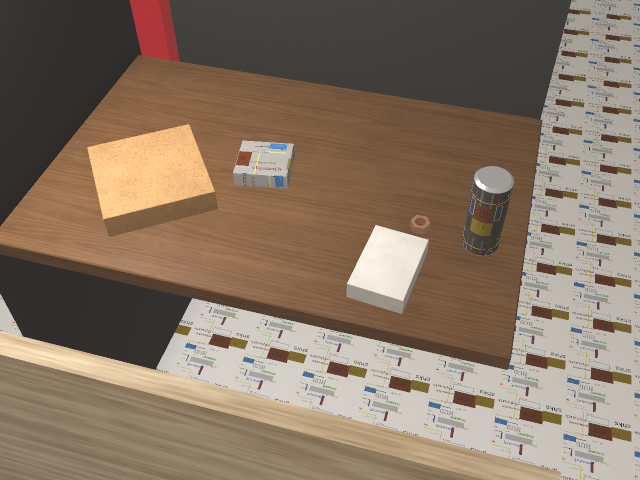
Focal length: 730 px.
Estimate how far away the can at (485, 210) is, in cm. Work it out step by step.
True size ≈ 5.1 cm
Edge pixels: (468, 207), (505, 214)
Apparent size = √((505 − 468)² + (214 − 207)²) = 38 px
Depth = focal length × true size / apparent size = 730 × 5.1 / 38 = 98.0 cm
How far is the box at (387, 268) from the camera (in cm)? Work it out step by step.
True size ≈ 8.4 cm
Edge pixels: (360, 257), (415, 279)
Apparent size = √((415 − 360)² + (279 − 257)²) = 59 px
Depth = focal length × true size / apparent size = 730 × 8.4 / 59 = 103.9 cm
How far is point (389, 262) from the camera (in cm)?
101.8
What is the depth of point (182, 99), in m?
1.33
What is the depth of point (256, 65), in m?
1.61
